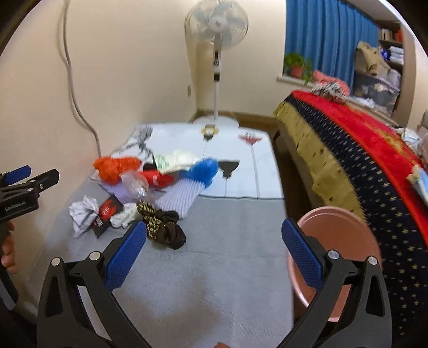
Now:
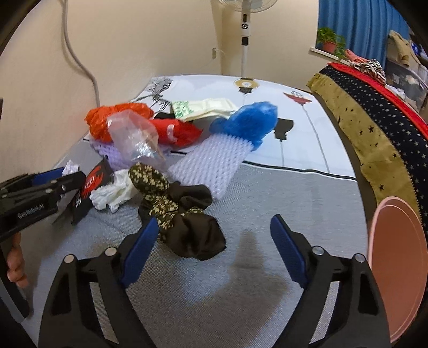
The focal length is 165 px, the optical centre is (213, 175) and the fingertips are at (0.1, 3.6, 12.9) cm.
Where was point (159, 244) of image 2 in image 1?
[152, 240]
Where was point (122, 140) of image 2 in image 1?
[129, 186]
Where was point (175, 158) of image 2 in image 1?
[158, 195]
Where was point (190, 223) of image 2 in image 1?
[167, 228]
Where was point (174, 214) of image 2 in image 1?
[159, 225]
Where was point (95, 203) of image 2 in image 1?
[113, 223]
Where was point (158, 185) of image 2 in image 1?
[150, 211]
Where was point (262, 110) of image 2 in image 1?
[208, 164]
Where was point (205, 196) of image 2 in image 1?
[175, 216]
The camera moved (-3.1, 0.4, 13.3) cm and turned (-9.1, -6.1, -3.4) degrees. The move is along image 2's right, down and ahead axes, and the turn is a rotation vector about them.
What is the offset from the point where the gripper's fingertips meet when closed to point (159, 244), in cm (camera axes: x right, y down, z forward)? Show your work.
In image 1: (152, 240)
Lens distortion: too large to triangulate
Depth by eye ≈ 13.0 cm
Right of the camera ≈ -4.7 cm
Down from the camera ≈ 6.0 cm
From the fingertips = (right, down, depth) − fingertips = (-4.7, 6.0, 13.0) − (0.1, 3.6, 12.9) = (-4.8, 2.4, 0.1) cm
Between the fingers? no
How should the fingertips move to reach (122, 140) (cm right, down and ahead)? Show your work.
In image 1: (129, 186)
Lens distortion: too large to triangulate
Depth by eye ≈ 13.3 cm
Right of the camera ≈ -8.4 cm
Down from the camera ≈ -3.2 cm
From the fingertips = (right, down, depth) − fingertips = (-8.4, -3.2, 13.3) − (0.1, 3.6, 12.9) = (-8.5, -6.8, 0.4) cm
Between the fingers? no
